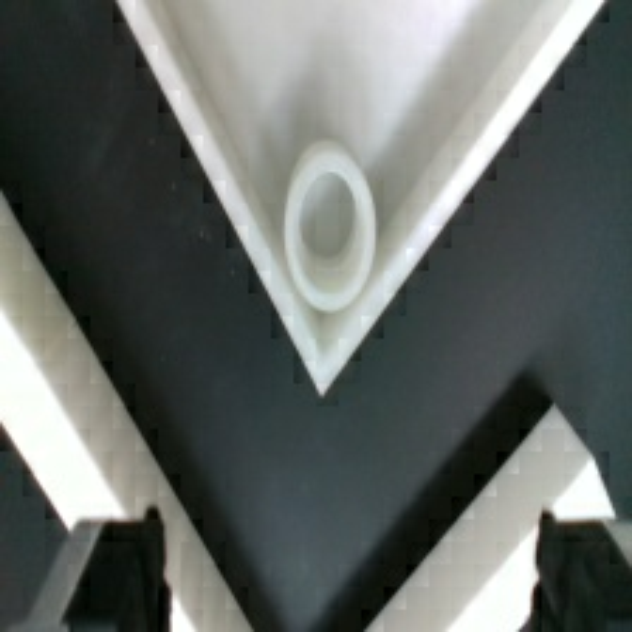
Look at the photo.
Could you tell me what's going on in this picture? A white, ring-shaped piece sits in the corner of a white tray-like object on a dark surface. Two pale bar-like pieces run diagonally across the lower left and lower right. Dark gripper fingertips show at the bottom corners.
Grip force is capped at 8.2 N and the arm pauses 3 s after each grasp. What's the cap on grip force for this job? The grip force is capped at 8.2 N.
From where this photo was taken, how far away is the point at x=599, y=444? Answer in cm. 20.6 centimetres
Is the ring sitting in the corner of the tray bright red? No, it's white.
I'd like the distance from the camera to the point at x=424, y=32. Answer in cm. 17.1 centimetres
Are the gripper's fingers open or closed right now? Open, fingers wide apart.
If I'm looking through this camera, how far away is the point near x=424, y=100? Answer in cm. 17.4 centimetres
